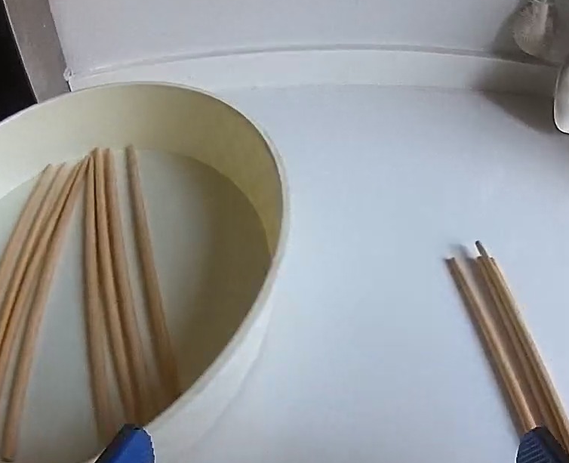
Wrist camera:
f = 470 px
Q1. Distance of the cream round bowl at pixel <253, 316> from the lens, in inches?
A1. around 7.2 inches

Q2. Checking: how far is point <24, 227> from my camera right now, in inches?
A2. around 11.9 inches

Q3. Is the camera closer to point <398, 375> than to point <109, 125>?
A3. yes

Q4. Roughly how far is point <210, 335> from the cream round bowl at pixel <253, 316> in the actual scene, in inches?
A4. around 2.6 inches

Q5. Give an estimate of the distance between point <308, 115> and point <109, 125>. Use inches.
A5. around 7.0 inches

